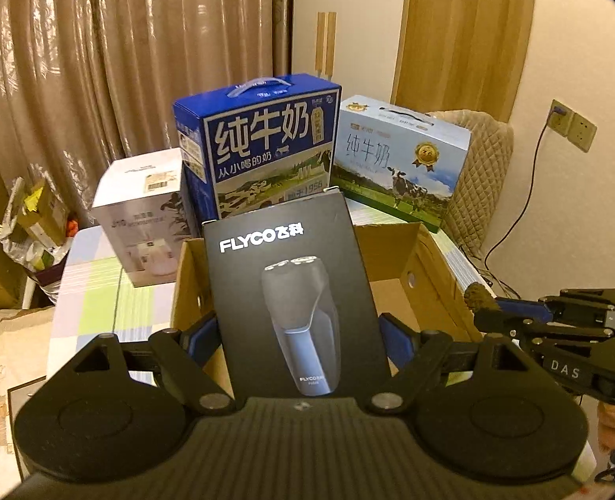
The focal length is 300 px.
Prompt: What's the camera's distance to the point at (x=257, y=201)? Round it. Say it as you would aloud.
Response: forty-one centimetres

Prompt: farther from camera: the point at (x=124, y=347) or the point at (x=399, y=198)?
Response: the point at (x=399, y=198)

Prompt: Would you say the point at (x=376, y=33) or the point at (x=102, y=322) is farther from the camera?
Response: the point at (x=376, y=33)

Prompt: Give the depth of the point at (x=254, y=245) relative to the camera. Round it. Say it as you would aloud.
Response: fourteen centimetres

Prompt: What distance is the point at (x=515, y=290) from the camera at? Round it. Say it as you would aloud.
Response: eighty-eight centimetres

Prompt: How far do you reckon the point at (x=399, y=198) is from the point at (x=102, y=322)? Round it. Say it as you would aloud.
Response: sixty centimetres

